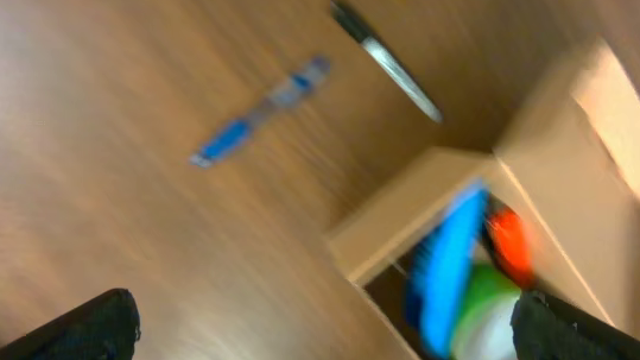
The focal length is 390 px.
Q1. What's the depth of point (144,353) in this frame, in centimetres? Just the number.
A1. 35.4

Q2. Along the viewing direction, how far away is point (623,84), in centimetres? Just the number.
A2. 29.4

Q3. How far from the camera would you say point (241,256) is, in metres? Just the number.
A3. 0.353

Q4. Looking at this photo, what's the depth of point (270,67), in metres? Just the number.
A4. 0.335

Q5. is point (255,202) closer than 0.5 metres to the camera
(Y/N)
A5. Y.

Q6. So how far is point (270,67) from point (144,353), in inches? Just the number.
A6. 11.0

